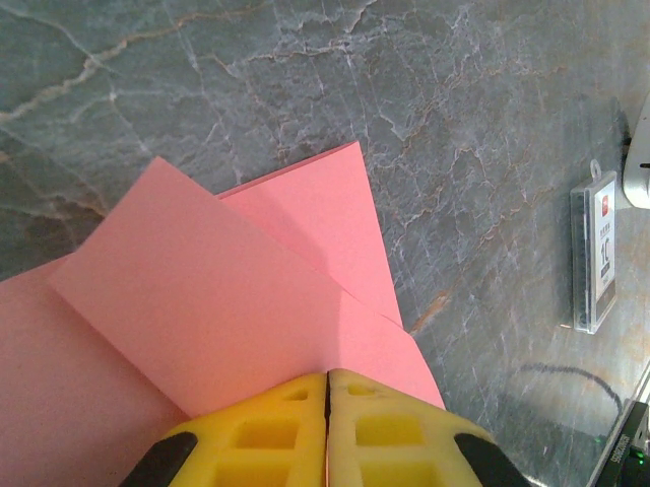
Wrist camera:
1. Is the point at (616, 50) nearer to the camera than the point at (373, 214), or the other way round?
the point at (373, 214)
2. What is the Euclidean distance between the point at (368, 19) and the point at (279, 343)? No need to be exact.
0.08 m
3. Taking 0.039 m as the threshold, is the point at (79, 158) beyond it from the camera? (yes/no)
yes
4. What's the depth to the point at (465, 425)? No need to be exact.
0.07 m
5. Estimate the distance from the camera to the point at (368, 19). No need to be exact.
0.10 m
